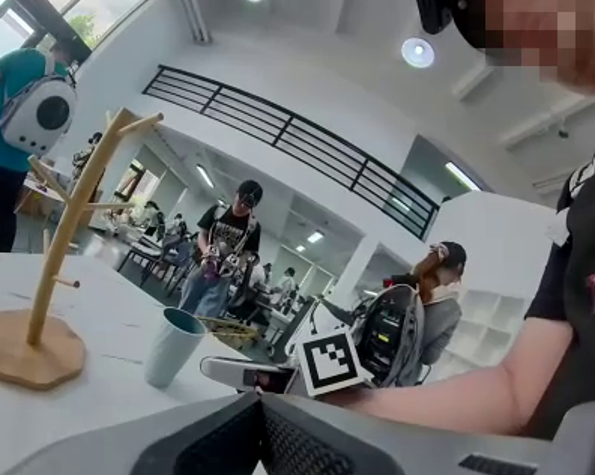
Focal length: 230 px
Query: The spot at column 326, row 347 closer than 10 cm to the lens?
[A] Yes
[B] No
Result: [B] No
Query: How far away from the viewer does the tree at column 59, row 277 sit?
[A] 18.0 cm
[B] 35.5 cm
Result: [A] 18.0 cm
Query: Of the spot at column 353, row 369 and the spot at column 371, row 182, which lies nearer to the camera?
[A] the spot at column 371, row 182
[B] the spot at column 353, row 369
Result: [B] the spot at column 353, row 369
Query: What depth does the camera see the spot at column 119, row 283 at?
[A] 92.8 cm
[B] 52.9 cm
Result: [B] 52.9 cm
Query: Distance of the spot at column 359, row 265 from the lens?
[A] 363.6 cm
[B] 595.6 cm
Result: [A] 363.6 cm
